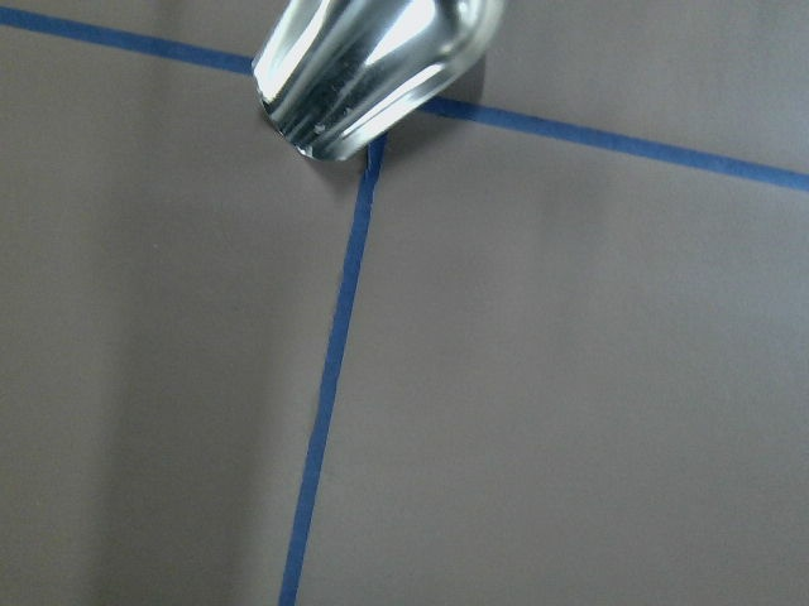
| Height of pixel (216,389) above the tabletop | 0 mm |
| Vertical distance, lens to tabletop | 345 mm |
